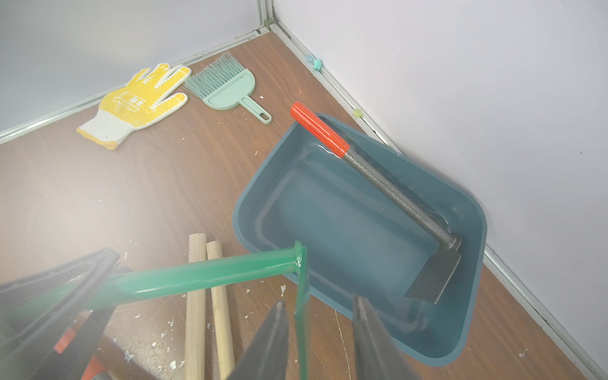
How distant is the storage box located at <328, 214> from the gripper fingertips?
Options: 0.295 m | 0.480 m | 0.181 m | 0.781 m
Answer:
0.295 m
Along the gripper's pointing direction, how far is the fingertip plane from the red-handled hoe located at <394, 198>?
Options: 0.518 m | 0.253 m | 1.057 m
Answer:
0.253 m
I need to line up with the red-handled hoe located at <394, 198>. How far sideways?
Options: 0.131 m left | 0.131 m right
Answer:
0.131 m right
